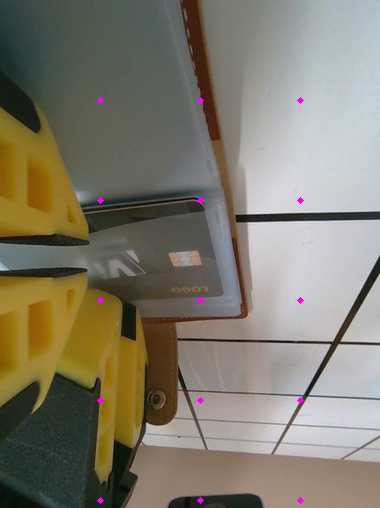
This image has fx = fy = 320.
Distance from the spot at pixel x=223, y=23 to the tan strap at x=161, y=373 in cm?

approximately 15.0 cm

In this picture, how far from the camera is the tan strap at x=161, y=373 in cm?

approximately 16.4 cm

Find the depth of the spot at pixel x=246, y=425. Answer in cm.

approximately 34.7 cm

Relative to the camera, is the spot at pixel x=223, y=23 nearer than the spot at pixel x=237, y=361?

yes

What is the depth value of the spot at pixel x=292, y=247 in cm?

approximately 12.1 cm

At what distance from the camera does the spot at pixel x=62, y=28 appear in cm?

approximately 6.8 cm

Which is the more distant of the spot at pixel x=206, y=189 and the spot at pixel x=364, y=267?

the spot at pixel x=364, y=267

